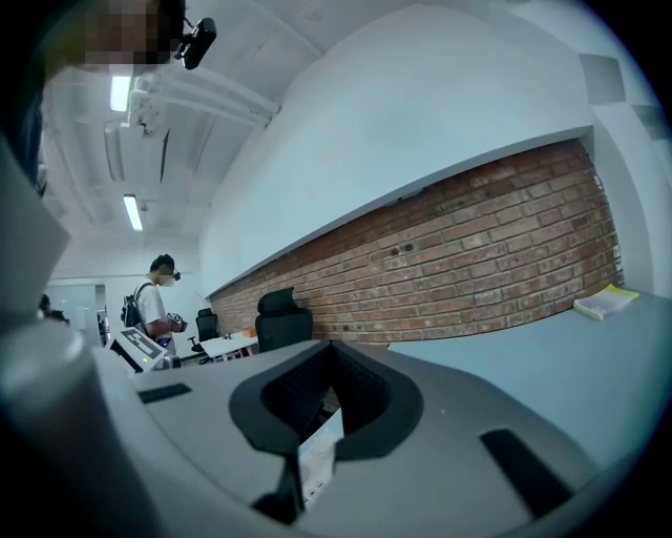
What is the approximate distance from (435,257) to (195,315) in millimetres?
4521

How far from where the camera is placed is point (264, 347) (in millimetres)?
1026

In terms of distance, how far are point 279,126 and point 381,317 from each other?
167.5cm

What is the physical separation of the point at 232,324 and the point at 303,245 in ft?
6.91

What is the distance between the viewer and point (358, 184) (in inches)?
26.69

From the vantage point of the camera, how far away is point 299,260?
1.14m

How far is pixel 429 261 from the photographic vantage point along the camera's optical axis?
63.0 cm

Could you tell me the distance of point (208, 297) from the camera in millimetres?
2980

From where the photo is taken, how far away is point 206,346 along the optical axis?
1279mm

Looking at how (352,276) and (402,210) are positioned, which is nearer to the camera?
(402,210)

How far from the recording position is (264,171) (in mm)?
1201

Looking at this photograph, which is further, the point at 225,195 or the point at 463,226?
the point at 225,195

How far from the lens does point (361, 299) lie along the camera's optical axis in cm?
84.0

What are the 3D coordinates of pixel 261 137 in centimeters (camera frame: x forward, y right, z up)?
(127.1, -74.0, 130.9)

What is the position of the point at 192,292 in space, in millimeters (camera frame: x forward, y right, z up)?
(3037, -3416, -658)

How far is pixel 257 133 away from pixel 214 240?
1734mm

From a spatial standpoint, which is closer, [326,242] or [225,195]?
[326,242]
